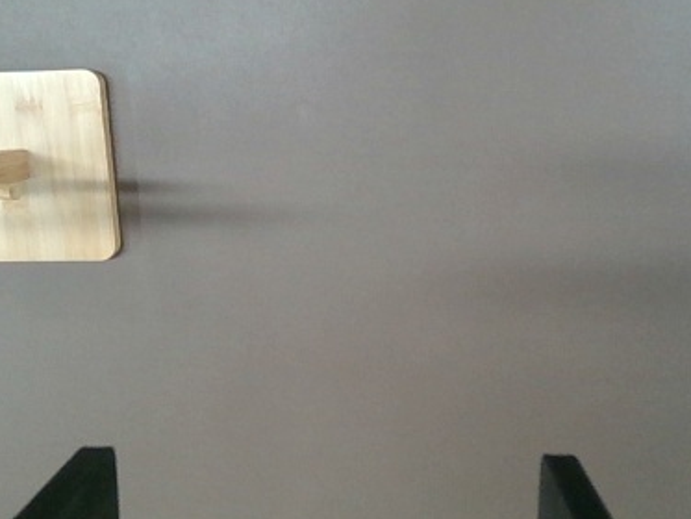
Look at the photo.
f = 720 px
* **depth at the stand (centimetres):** 58.2
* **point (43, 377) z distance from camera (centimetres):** 66.3
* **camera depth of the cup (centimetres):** can't see any cup
